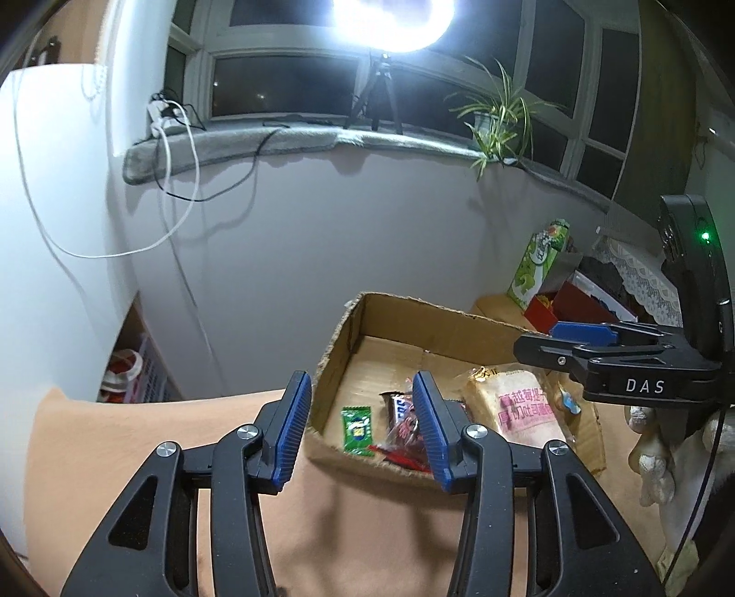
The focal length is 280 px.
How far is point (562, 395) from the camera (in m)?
0.21
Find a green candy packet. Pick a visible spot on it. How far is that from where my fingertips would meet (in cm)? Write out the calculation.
Where the fingertips would meet: pixel (362, 379), depth ~ 13.1 cm
Green candy packet: pixel (357, 432), depth ~ 22.6 cm
Ahead = object depth - fingertip depth = 22.6 - 13.1 = 9.5 cm
Right of the fingertips ~ -0.4 cm
Down from the fingertips ~ 7.4 cm
Distance = sqrt(ahead**2 + right**2 + down**2) = sqrt(9.5**2 + (-0.4)**2 + 7.4**2) = 12.0 cm
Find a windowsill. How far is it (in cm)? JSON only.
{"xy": [275, 142], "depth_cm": 43.7}
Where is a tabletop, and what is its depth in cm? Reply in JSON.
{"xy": [137, 436], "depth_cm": 17.8}
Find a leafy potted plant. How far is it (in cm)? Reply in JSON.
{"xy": [496, 120], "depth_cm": 49.2}
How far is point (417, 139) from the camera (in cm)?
51.8
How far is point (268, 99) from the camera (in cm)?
94.1
